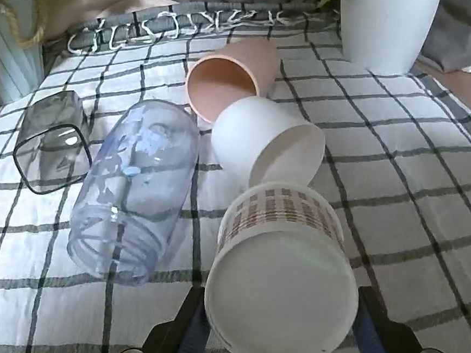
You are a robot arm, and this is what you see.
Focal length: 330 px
**Question:** Which way would you flick the sunflower vase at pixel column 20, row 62, right or left from the camera's view, to widen its gap to the white cup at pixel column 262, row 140?
**Answer:** left

**Question:** Imagine arms parked at each side of the frame. Which arm, left or right, would need to stretch more to reach the white plant pot at pixel column 388, row 5?
**Answer:** left

**Question:** Treating the picture as a map oriented with north at the top, which is further south: the white cup or the sunflower vase?
**Answer:** the white cup

**Question:** If the camera pans left, will the white plant pot at pixel column 388, row 5 drift toward the middle of the frame?
**Answer:** no

**Question:** Which direction should a lid resting on the sunflower vase be shifted in the image to cover the white cup instead, left or right?
**Answer:** right

